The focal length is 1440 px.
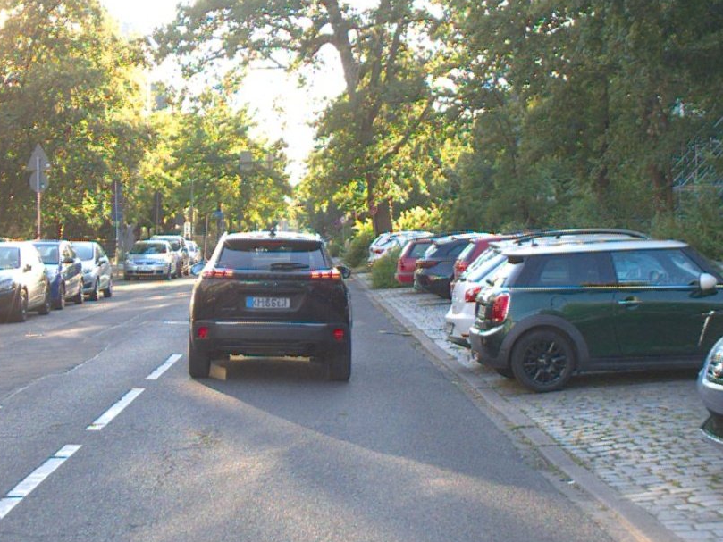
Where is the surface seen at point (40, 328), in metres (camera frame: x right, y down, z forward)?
(-5.43, 0.93, 24.12)

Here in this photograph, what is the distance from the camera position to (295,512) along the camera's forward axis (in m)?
7.94

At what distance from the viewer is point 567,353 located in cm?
1487

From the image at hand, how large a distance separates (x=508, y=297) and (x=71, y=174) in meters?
43.7

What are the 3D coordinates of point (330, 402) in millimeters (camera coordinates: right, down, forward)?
(-295, 1160, 13456)

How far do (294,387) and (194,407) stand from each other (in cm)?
195

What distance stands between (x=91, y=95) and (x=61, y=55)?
11.3 feet

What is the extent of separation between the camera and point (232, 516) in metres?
7.82

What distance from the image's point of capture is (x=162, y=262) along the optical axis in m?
53.9

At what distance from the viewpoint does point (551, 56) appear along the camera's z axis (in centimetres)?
3347

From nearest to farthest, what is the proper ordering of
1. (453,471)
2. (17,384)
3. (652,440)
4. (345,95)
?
(453,471) < (652,440) < (17,384) < (345,95)

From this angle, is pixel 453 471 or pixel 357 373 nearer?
pixel 453 471

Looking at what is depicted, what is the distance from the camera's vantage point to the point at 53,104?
176ft

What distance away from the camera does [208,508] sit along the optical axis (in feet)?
26.1

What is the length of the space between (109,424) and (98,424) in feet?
0.29

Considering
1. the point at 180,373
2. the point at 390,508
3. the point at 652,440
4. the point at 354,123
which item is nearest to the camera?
the point at 390,508

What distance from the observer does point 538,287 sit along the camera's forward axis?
48.8ft

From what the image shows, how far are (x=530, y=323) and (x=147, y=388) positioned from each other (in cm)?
391

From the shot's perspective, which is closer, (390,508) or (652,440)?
(390,508)

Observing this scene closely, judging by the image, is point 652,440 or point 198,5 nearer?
point 652,440

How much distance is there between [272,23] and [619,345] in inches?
1728

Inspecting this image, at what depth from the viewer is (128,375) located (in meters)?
15.5

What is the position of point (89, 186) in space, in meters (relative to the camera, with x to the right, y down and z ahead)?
(-10.73, -3.19, 56.41)
